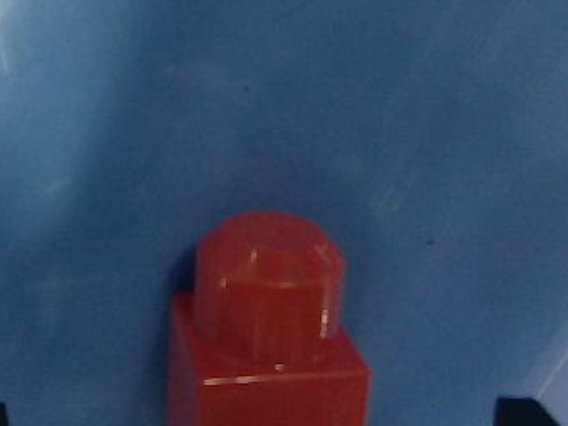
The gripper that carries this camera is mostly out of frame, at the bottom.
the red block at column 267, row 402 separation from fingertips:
20 millimeters
